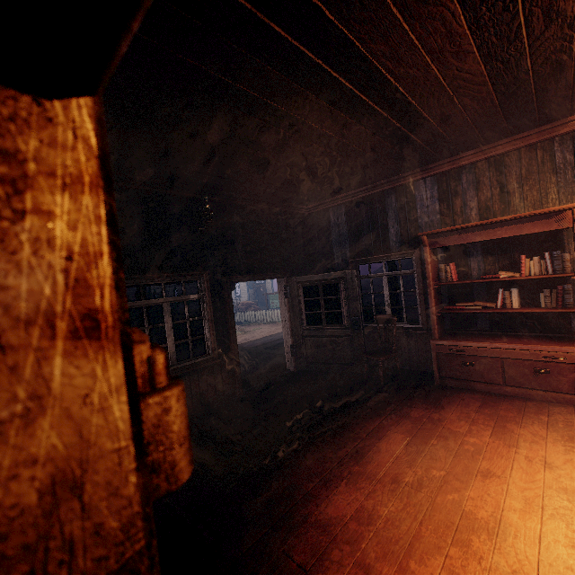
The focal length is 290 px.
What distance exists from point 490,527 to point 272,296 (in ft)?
71.8

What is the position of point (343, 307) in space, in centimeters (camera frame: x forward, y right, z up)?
(611, 119, -43)

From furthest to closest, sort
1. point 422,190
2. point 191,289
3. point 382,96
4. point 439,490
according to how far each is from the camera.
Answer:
point 191,289 → point 422,190 → point 382,96 → point 439,490

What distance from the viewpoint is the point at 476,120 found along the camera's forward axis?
12.6 ft

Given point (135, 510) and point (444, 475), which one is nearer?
point (135, 510)

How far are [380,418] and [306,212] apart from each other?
5.04 meters

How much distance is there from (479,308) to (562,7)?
12.4 feet

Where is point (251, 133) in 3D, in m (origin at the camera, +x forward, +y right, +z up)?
(3.53, -0.45, 1.89)

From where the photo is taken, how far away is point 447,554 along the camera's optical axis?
6.82 ft

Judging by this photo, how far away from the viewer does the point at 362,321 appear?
603 centimetres

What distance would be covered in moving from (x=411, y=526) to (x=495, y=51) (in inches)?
165

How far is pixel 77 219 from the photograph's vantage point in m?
0.22

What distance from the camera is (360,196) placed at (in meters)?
6.30

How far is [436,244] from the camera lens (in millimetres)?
4988

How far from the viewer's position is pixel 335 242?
22.8 ft

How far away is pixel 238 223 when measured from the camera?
19.2 feet

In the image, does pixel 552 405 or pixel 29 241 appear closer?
pixel 29 241

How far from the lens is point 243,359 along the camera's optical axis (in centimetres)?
821

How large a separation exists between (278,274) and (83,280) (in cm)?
623

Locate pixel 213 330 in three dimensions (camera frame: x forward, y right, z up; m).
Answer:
(5.16, -1.33, -0.77)

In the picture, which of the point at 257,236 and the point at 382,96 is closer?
the point at 382,96

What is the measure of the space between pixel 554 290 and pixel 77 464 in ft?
18.6

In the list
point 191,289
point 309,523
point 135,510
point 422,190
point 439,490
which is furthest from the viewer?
point 191,289
